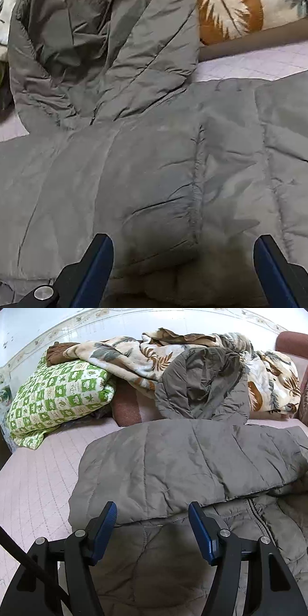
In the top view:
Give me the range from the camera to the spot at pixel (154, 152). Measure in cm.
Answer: Roughly 18.9 cm
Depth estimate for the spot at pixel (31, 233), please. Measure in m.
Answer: Roughly 0.201 m
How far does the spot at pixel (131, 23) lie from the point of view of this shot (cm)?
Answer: Roughly 34.6 cm
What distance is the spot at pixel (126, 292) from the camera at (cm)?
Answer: Roughly 17.6 cm
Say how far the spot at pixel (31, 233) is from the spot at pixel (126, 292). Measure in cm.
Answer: Roughly 9.0 cm
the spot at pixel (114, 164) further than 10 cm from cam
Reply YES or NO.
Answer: YES
